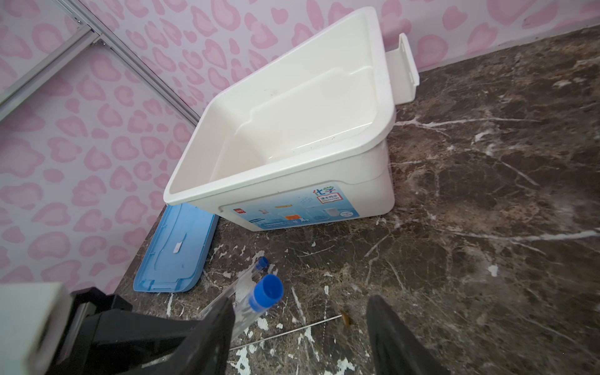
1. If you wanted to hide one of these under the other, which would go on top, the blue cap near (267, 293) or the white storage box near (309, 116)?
The white storage box
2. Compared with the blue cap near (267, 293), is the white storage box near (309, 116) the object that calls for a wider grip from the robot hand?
Yes
